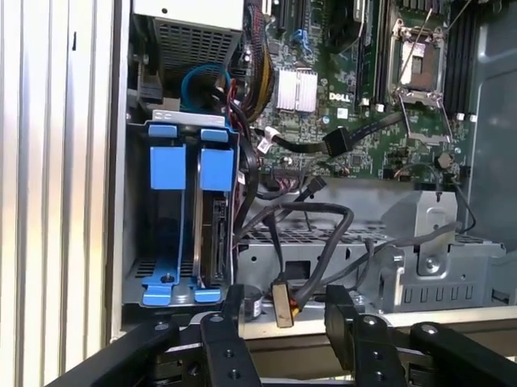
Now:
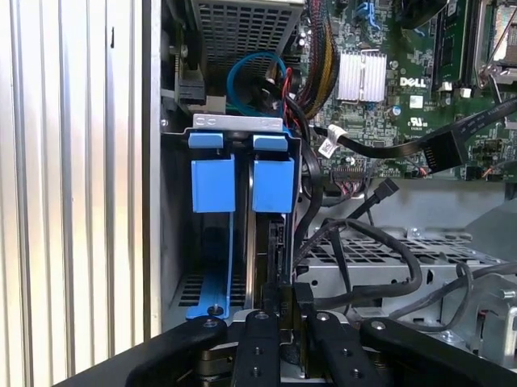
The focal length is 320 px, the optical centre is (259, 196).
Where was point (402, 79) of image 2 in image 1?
[331, 94]
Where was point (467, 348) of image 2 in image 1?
[373, 307]
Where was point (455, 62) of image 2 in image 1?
[370, 83]
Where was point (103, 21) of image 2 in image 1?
[66, 26]
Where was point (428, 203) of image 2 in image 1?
[353, 199]
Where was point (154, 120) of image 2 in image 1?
[121, 112]
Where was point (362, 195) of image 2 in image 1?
[298, 191]
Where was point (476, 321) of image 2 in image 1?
[379, 285]
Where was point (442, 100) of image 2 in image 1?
[363, 113]
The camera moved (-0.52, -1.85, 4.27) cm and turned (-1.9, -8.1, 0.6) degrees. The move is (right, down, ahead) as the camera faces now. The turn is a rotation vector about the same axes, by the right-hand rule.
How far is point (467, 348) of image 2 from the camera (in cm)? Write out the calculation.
Same point in image 1: (373, 307)
Lens distortion: small
With the camera's turn undone = (373, 307) rotated by (1.9, 8.1, -0.6) degrees = (427, 300)
Parallax in y = 300 − 348 = -48 px
Pixels from centre = 300 − 196 = 104 px
Depth = (focal length × move down − pixels from centre × move ahead) / parallax = (320 × (-1.85) − 104 × 4.27) / (-48) = (-592 − 444.08) / (-48) = -1036.08 / (-48) = 21.6 cm
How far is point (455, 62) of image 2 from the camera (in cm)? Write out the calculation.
Same point in image 1: (370, 83)
Lens distortion: small
With the camera's turn undone = (370, 83) rotated by (1.9, 8.1, -0.6) degrees = (424, 62)
Parallax in x = 424 − 455 = -31 px
Pixels from centre = 424 − 259 = 165 px
Depth = (focal length × move right − pixels from centre × move ahead) / parallax = (320 × (-0.52) − 165 × 4.27) / (-31) = (-166.4 − 704.55) / (-31) = -870.95 / (-31) = 28.1 cm
